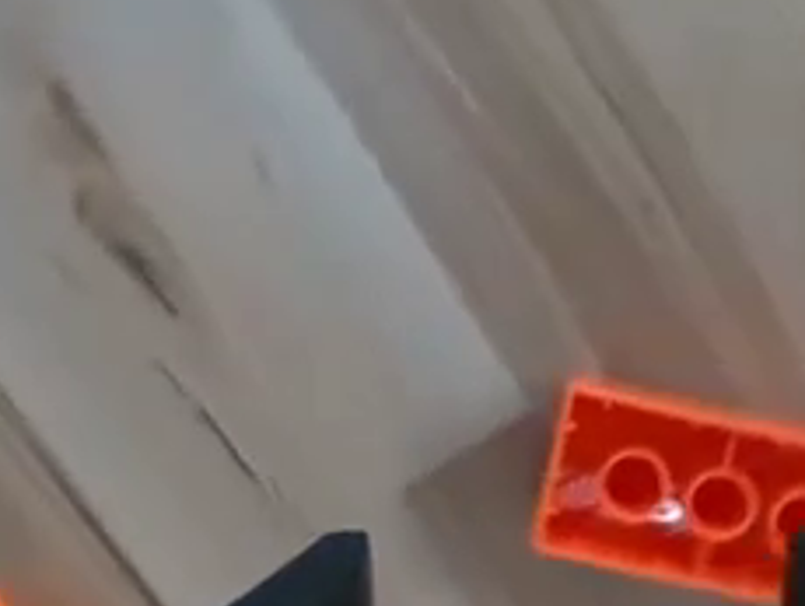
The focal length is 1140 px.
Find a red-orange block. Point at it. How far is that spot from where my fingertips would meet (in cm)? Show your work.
Where the fingertips would meet: at (591, 575), depth ~ 10.9 cm
Red-orange block: at (719, 492), depth ~ 21.1 cm
Forward = object depth - fingertip depth = 21.1 - 10.9 = 10.2 cm
Right of the fingertips ~ 3.4 cm
Down from the fingertips ~ 0.2 cm
Straight-line distance = sqrt(forward**2 + right**2 + down**2) = sqrt(10.2**2 + 3.4**2 + 0.2**2) = 10.8 cm
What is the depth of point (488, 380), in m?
0.228
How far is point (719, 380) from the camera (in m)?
0.225
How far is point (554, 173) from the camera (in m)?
0.223
